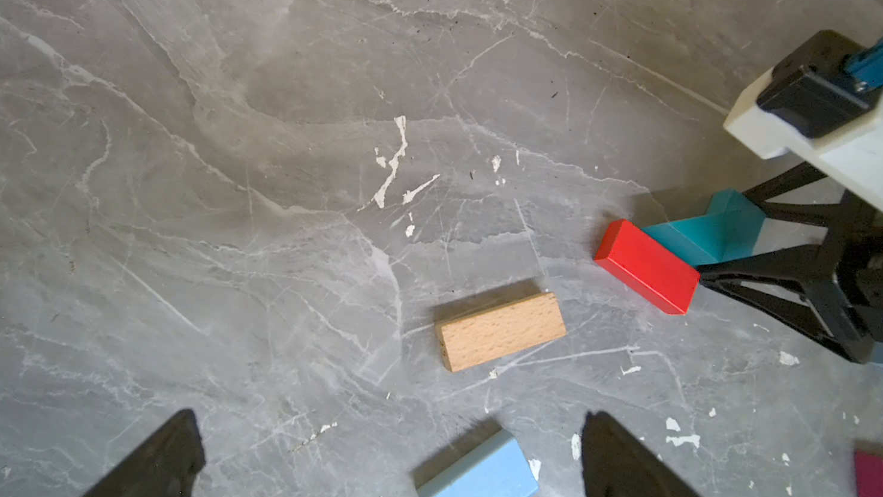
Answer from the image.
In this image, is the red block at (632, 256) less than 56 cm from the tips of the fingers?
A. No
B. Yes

B

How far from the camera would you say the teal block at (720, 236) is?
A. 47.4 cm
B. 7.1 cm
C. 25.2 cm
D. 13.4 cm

C

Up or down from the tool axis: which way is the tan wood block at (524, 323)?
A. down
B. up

A

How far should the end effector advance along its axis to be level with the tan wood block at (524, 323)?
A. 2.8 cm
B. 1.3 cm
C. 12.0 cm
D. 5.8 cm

C

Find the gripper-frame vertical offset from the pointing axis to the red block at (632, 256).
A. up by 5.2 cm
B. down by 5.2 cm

B

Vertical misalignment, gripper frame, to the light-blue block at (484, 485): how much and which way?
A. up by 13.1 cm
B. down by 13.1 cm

B

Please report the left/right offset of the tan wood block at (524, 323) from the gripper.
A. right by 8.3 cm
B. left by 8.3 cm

A

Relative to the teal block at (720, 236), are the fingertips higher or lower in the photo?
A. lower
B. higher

A

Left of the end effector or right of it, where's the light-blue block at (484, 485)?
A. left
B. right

B

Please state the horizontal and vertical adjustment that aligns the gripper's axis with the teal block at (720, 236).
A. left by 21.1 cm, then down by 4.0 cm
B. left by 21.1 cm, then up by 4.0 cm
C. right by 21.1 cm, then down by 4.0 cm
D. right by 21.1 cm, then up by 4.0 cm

C

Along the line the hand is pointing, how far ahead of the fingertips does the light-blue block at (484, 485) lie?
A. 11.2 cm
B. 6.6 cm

B

